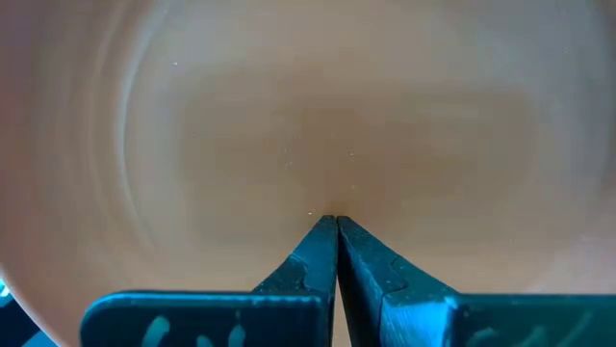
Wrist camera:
How much is the distance from point (157, 148) to point (144, 174)? I need it in centimetres. No need to be exact.
Answer:
1 cm
Give me the depth of point (412, 60). I need it in centimetres. No need to be exact.
Answer:
10 cm
Along the viewing direction, how far away is point (383, 182)? I need it in centimetres. No need to be exact.
Answer:
11 cm
